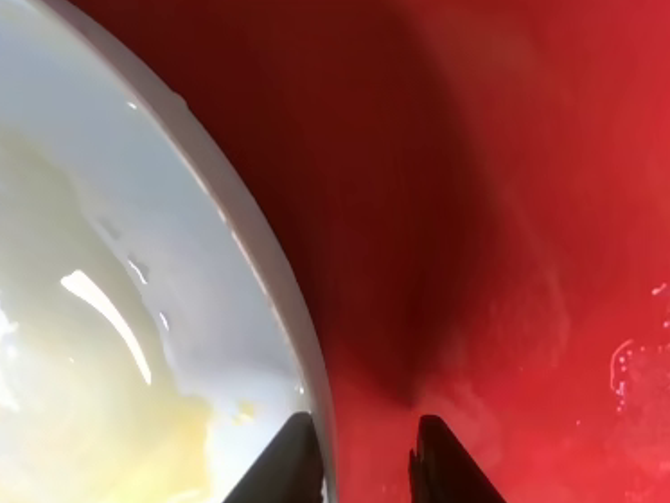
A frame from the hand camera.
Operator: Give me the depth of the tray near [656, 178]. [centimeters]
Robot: 7.9 centimeters.
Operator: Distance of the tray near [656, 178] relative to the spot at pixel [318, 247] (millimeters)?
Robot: 55 millimeters.
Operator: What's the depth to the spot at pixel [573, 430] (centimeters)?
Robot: 9.8 centimeters.
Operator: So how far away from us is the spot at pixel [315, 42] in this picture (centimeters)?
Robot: 9.0 centimeters.
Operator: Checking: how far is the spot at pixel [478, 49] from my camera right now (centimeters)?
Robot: 8.1 centimeters.
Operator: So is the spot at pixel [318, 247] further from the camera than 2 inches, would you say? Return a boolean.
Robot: True
